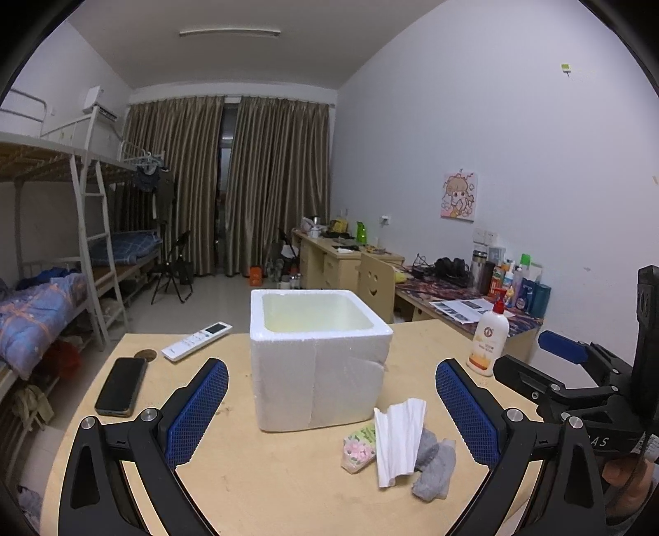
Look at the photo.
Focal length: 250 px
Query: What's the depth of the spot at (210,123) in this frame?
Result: That's 280 centimeters.
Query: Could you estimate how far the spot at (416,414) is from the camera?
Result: 30 centimeters, roughly.
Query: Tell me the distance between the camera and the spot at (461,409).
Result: 8 centimeters or so.
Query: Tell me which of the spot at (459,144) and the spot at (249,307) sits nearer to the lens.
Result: It's the spot at (459,144).
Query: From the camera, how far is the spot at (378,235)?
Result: Close to 238 centimeters.
